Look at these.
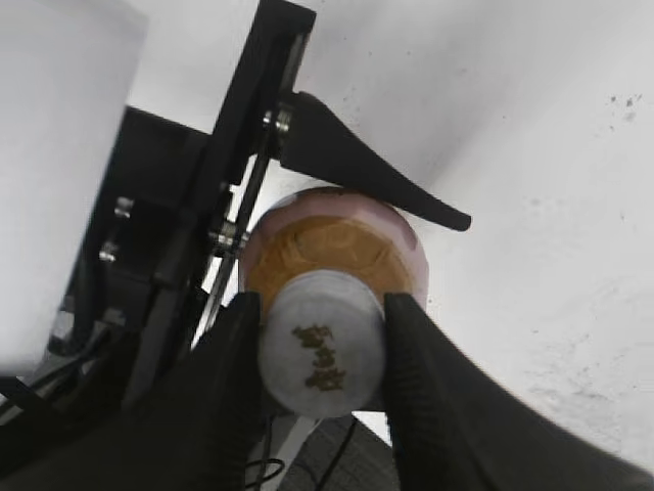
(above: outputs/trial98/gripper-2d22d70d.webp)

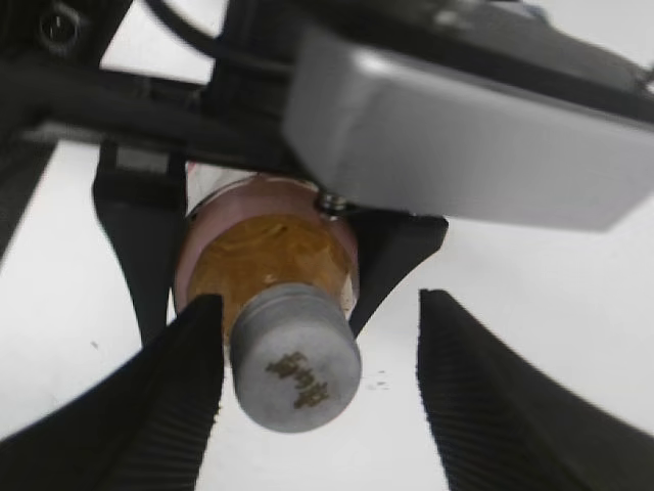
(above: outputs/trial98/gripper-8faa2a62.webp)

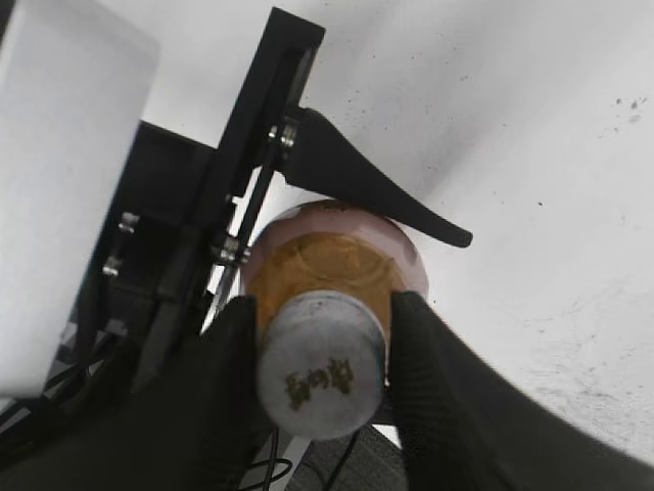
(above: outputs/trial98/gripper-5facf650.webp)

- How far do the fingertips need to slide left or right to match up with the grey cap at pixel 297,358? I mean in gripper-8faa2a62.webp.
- Probably 0.6 cm to the left.
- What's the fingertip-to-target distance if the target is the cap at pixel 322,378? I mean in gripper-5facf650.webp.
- It's 1.7 cm.
